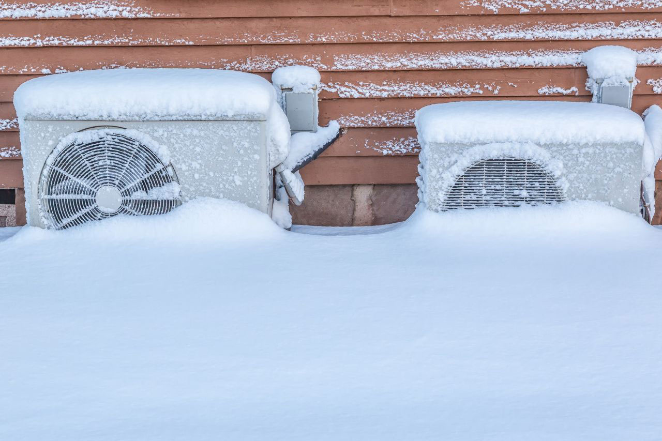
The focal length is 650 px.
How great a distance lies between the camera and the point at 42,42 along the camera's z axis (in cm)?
402

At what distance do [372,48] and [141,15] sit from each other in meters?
1.44

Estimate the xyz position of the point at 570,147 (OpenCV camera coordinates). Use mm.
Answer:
(1223, -373, 3307)

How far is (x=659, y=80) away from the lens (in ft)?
13.5

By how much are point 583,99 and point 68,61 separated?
328 cm

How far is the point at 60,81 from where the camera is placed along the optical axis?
3.35 metres

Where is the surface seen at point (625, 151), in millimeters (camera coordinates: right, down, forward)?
(1514, -356, 3324)

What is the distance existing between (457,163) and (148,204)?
160 centimetres

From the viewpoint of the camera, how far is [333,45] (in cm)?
405

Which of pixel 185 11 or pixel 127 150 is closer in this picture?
pixel 127 150

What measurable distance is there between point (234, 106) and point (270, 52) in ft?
3.02

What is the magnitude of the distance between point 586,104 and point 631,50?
0.73m

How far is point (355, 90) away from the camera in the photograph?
412 cm

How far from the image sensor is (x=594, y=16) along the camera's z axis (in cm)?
402

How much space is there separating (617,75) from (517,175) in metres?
1.22

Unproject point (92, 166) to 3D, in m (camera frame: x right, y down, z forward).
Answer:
(-1.22, -0.28, 3.29)

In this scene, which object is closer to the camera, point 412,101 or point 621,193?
point 621,193

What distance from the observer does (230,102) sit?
3.28 meters

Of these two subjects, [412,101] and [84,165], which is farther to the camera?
[412,101]

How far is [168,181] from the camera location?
333 centimetres

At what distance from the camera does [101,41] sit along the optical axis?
402 centimetres
